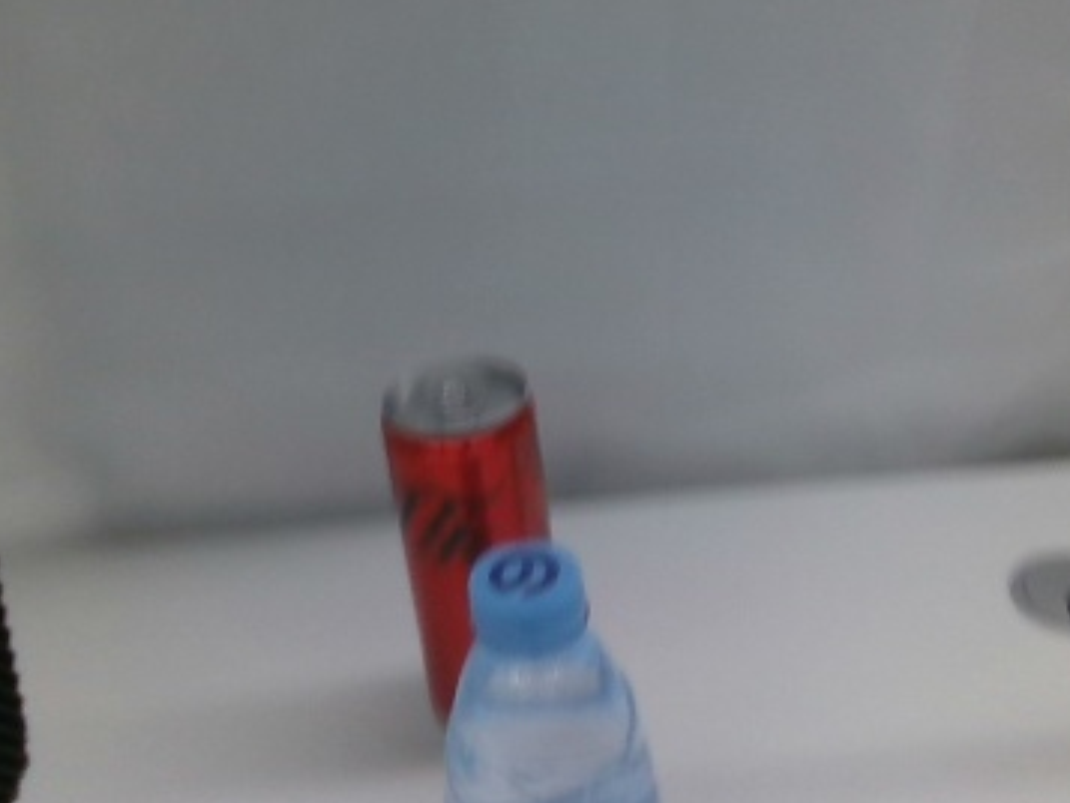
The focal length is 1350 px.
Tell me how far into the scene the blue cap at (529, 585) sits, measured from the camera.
Depth: 35.8 cm.
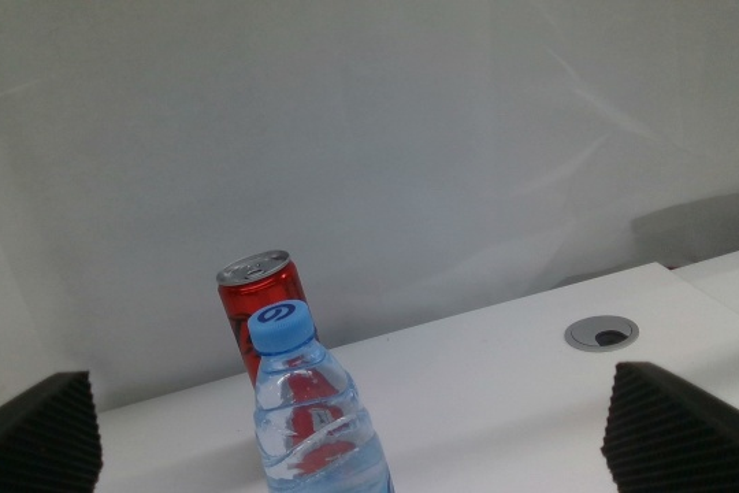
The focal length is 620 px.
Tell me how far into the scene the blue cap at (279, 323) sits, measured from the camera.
Depth: 29.4 cm.
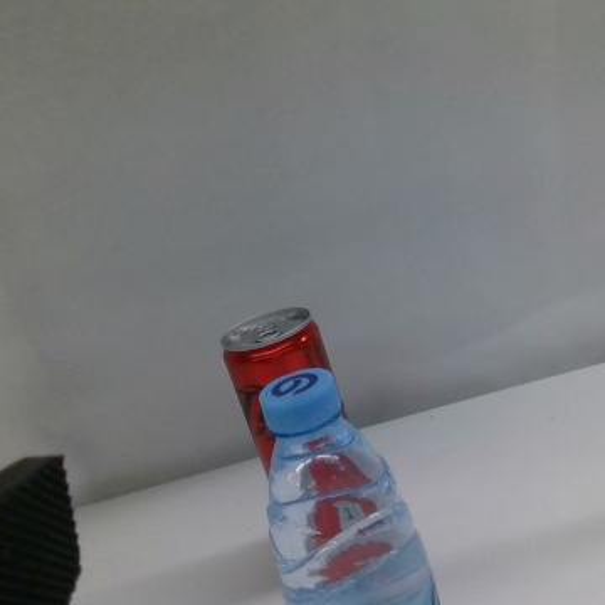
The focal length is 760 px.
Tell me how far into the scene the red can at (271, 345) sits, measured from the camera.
Depth: 41.5 cm.
